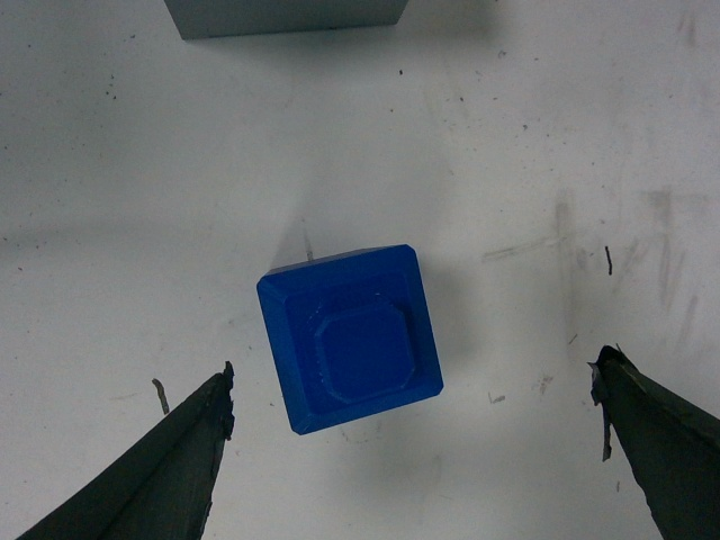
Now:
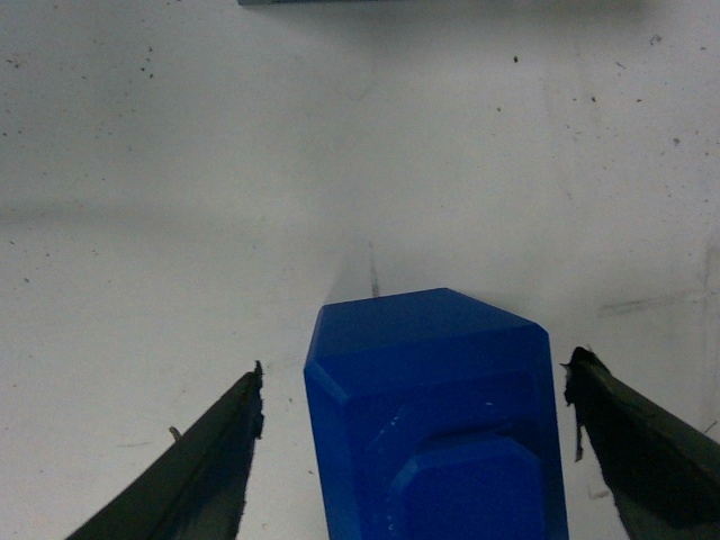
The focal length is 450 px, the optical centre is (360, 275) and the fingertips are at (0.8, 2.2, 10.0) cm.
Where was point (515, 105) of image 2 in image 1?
[404, 106]
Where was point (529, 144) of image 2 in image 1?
[417, 135]
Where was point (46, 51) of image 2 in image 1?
[24, 81]
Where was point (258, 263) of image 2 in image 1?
[215, 242]
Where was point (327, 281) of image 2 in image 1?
[271, 251]
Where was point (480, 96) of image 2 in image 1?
[377, 101]
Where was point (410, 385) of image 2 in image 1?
[325, 285]
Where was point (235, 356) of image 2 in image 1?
[202, 316]
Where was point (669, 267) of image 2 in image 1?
[531, 221]
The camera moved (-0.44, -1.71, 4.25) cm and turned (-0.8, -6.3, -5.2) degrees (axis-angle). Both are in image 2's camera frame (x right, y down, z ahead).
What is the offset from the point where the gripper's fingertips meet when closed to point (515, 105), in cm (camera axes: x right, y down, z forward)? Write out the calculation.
Same point in image 1: (404, 106)
Lens distortion: small
Corrected for the turn = (404, 106) rotated by (0.8, 6.3, 5.2) degrees = (471, 103)
Parallax in x = 471 − 515 = -44 px
Pixels from centre = 471 − 360 = 111 px
Depth = (focal length × move right − pixels from centre × move ahead) ÷ parallax = (450 × (-0.44) − 111 × 4.25) ÷ (-44) = (-198 − 471.75) ÷ (-44) = -669.75 ÷ (-44) = 15.2 cm
Right of the camera = (x − centre x) × depth ÷ focal length = (515 − 360) × 15.2 ÷ 450 = 5.2 cm
Down from the camera = (y − centre y) × depth ÷ focal length = (105 − 275) × 15.2 ÷ 450 = -5.7 cm
From the fingertips = (right, down, depth) − fingertips = (5.2, -5.7, 15.2) − (0.8, 2.2, 10.0) = (4.4, -7.9, 5.2) cm
Between the fingers? no
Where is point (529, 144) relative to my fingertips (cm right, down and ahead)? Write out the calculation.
Same point in image 1: (417, 135)
Lens distortion: small
Corrected for the turn = (417, 135) rotated by (0.8, 6.3, 5.2) degrees = (482, 133)
Parallax in x = 482 − 529 = -47 px
Pixels from centre = 482 − 360 = 122 px
Depth = (focal length × move right − pixels from centre × move ahead) ÷ parallax = (450 × (-0.44) − 122 × 4.25) ÷ (-47) = (-198 − 518.5) ÷ (-47) = -716.5 ÷ (-47) = 15.2 cm
Right of the camera = (x − centre x) × depth ÷ focal length = (529 − 360) × 15.2 ÷ 450 = 5.7 cm
Down from the camera = (y − centre y) × depth ÷ focal length = (144 − 275) × 15.2 ÷ 450 = -4.4 cm
From the fingertips = (right, down, depth) − fingertips = (5.7, -4.4, 15.2) − (0.8, 2.2, 10.0) = (4.9, -6.6, 5.2) cm
Between the fingers? no
